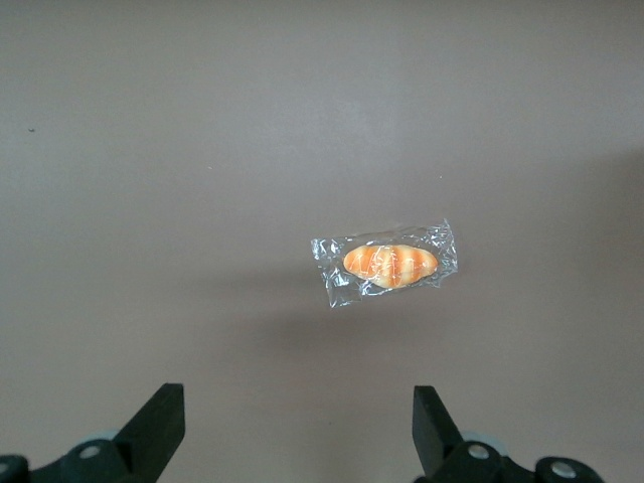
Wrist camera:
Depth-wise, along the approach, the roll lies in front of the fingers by 0.374 m.
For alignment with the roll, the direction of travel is right.
